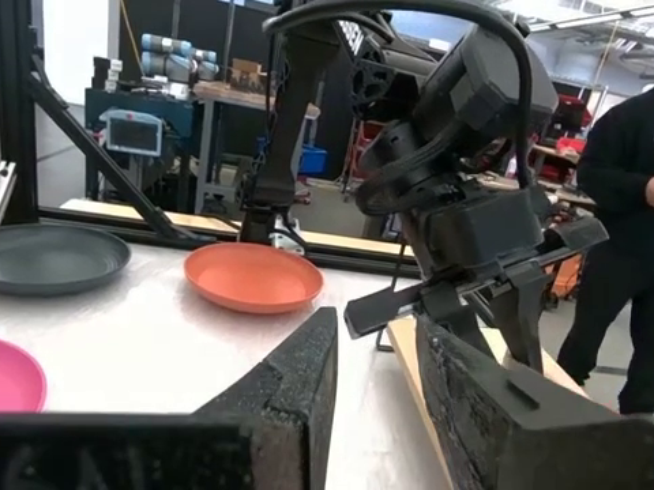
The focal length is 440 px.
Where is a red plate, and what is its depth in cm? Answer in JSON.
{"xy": [254, 278], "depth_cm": 64.6}
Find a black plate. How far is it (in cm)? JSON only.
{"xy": [23, 259], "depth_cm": 56.3}
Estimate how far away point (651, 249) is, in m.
1.302
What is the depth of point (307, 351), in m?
0.079
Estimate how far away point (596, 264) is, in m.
1.433
